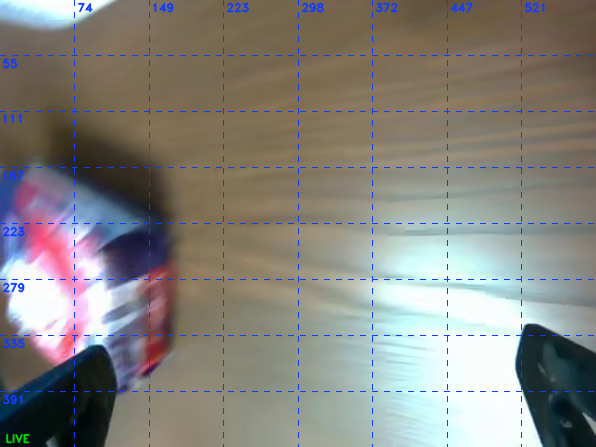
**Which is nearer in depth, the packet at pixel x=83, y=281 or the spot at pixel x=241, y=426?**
the packet at pixel x=83, y=281

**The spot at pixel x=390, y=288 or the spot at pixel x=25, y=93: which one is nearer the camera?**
the spot at pixel x=390, y=288

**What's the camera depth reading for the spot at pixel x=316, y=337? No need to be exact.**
~229mm

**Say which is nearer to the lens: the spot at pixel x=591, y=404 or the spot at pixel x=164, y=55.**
the spot at pixel x=591, y=404

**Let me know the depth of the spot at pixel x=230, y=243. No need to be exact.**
~240mm

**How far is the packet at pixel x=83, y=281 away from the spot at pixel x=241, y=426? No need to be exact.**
~155mm

